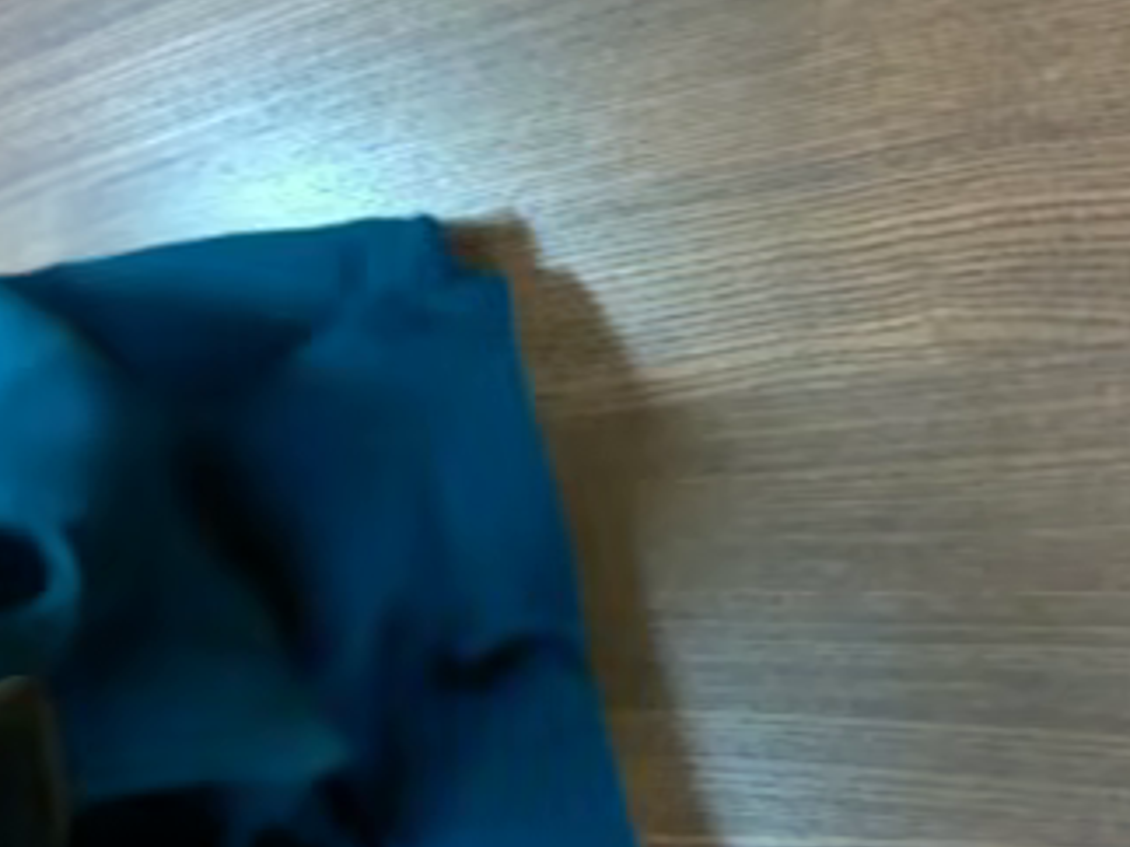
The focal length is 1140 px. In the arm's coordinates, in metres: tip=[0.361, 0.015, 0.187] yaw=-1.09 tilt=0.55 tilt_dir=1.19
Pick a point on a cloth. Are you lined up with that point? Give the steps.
Cloth: pixel (215, 523)
Going straight down, the gripper lands at: (935, 451)
Error right in the picture ≈ -0.186 m
Error up in the picture ≈ -0.025 m
Picture right, in the arm's axes = (cos(yaw), sin(yaw)) = (cos(-1.09), sin(-1.09)) = (0.462, -0.887)
Picture up, in the arm's axes = (-sin(yaw), cos(yaw)) = (0.887, 0.462)
Move = error right * picture right + error up * picture up = -0.186 * (0.462, -0.887) + (-0.025) * (0.887, 0.462) = (-0.108, 0.153) m
Target = tip + move = (0.361, 0.015) + (-0.108, 0.153) = (0.253, 0.168) m
Distance to move = sqrt((-0.108)^2 + 0.153^2) = 0.187 m
Lined up (within 0.02 m)? 0.187 >= 0.02, so no
